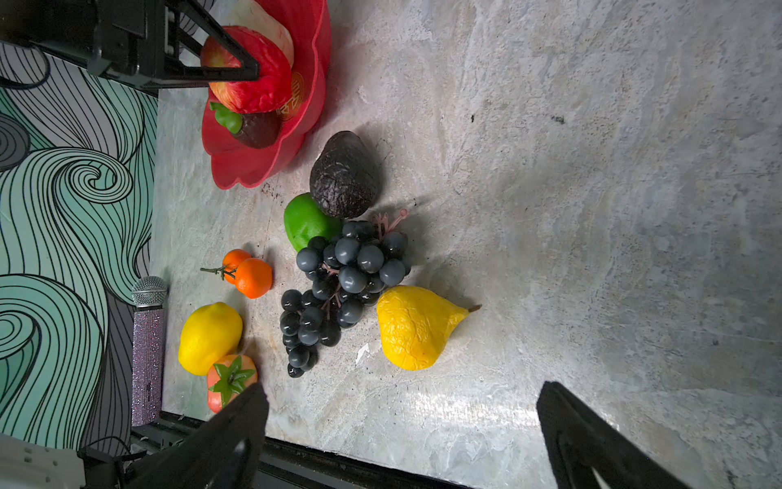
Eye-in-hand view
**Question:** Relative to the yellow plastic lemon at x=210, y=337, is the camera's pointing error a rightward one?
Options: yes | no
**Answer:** yes

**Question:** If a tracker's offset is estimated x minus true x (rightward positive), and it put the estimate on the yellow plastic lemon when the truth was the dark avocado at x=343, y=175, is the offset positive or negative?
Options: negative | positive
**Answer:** negative

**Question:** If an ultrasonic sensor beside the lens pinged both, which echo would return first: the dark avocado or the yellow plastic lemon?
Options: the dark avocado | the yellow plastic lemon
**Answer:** the dark avocado

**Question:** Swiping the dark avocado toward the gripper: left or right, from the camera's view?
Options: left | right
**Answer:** right

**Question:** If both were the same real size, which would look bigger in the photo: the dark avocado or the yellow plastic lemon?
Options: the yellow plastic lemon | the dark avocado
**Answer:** the dark avocado

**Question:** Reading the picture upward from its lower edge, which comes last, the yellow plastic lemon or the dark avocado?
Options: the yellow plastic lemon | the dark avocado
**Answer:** the dark avocado

